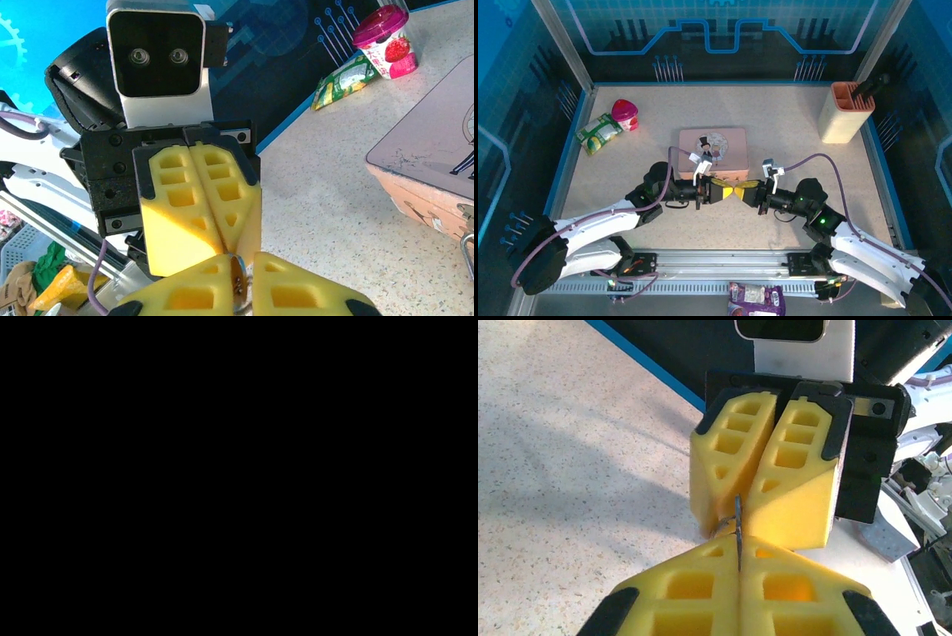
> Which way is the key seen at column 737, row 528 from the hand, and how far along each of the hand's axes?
Relative to the gripper's fingertips, the key seen at column 737, row 528 is positioned 0.000 m left, 0.011 m up and 0.000 m back.
